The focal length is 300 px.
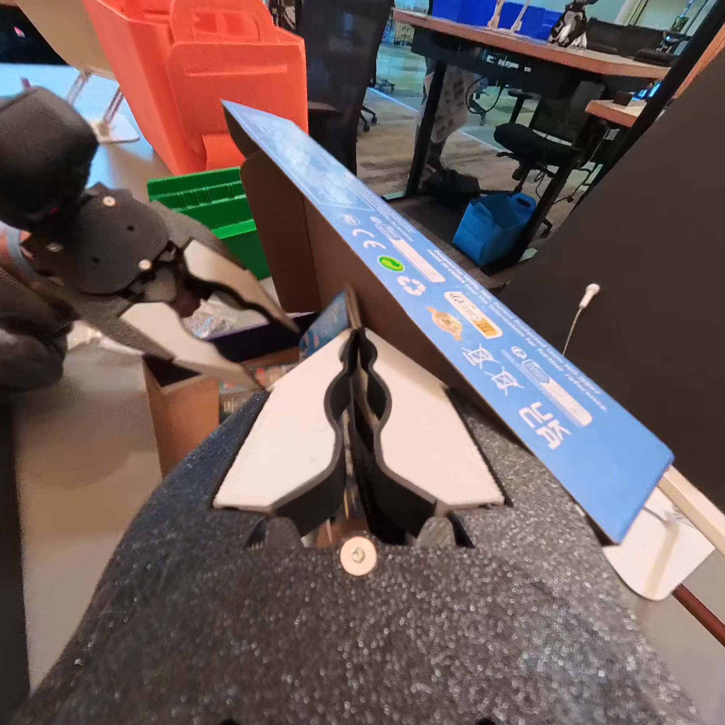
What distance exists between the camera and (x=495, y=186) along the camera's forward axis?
283.1 cm

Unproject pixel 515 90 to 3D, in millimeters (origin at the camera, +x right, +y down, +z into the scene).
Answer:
(984, -1742, 1951)

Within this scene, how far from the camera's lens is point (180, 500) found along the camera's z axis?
6.4 cm

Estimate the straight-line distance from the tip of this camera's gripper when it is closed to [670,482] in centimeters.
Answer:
28.1

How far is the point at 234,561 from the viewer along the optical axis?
0.167ft

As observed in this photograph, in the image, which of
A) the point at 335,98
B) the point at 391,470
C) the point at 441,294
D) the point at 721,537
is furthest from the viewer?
the point at 335,98

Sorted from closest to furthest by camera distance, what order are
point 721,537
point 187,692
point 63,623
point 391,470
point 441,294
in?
point 187,692, point 391,470, point 441,294, point 721,537, point 63,623

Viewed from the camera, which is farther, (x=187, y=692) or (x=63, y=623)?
(x=63, y=623)

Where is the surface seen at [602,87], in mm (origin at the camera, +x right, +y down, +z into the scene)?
(1018, -1166, 1289)

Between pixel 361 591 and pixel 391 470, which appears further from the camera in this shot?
pixel 391 470

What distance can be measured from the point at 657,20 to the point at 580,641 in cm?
680.6

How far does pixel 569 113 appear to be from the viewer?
1.907 meters

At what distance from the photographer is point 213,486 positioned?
0.220 ft

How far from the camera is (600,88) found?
1304mm

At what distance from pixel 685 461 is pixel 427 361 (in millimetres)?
274

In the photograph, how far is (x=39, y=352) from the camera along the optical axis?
284mm

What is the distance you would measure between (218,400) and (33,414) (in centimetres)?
19.3

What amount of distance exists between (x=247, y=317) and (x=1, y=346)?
0.261 metres

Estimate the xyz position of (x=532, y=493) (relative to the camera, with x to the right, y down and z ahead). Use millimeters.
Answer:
(37, 28, 65)

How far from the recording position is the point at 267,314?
0.802 feet

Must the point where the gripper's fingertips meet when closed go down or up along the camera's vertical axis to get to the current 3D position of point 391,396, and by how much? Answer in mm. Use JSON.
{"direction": "down", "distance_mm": 25}

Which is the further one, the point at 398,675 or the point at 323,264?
the point at 323,264

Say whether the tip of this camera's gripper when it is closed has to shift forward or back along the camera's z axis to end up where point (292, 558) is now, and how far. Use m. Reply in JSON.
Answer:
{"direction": "back", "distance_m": 0.101}

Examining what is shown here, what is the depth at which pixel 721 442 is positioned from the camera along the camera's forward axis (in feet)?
0.752

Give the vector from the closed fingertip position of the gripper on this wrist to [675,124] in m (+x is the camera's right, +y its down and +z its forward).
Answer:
(0.256, -0.179, 0.096)

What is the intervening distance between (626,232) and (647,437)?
0.887 feet

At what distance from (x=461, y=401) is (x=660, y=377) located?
0.275 metres
